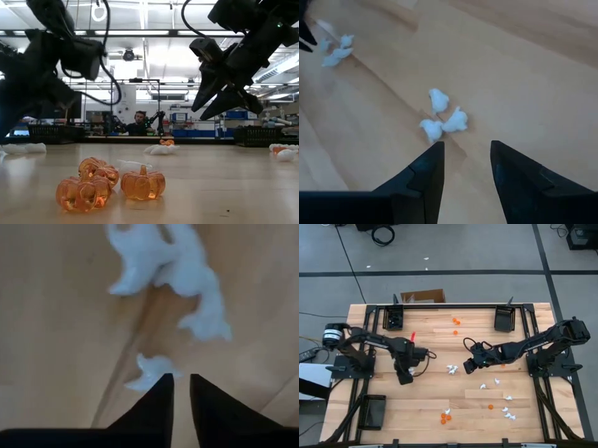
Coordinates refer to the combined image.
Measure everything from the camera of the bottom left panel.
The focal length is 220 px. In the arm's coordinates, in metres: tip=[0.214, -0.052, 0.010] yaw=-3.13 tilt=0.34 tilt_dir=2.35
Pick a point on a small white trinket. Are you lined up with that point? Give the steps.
Small white trinket: at (150, 370)
Going straight down, the gripper lands at: (173, 359)
Offset right in the image ≈ -0.015 m
Offset up in the image ≈ -0.003 m
Image right, in the arm's axes = (cos(yaw), sin(yaw)) = (cos(-3.13), sin(-3.13)) = (-1.000, -0.012)
Image up, in the arm's axes = (-sin(yaw), cos(yaw)) = (0.012, -1.000)
Move = offset right × image right + offset up × image up = -0.015 × (-1.000, -0.012) + (-0.003) × (0.012, -1.000) = (0.015, 0.003) m
New position = tip + move = (0.214, -0.052) + (0.015, 0.003) = (0.229, -0.049) m
Distance to move = √(0.015² + 0.003²) = 0.015 m
Lined up (within 0.02 m)? 0.015 < 0.02, so yes
